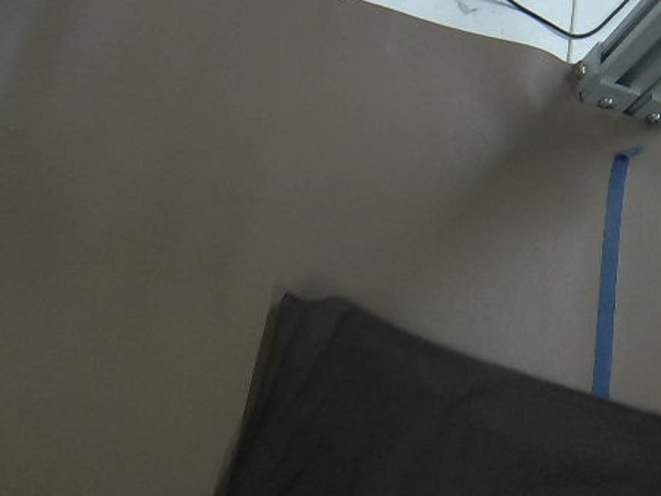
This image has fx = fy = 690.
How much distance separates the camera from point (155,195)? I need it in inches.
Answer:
About 15 inches.
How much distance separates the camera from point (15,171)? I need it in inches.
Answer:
About 14 inches.
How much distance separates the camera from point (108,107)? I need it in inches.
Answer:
About 15 inches.
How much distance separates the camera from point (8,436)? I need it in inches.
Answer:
About 12 inches.
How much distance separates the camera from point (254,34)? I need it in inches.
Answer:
About 16 inches.
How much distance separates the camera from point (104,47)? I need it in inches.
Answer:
About 16 inches.
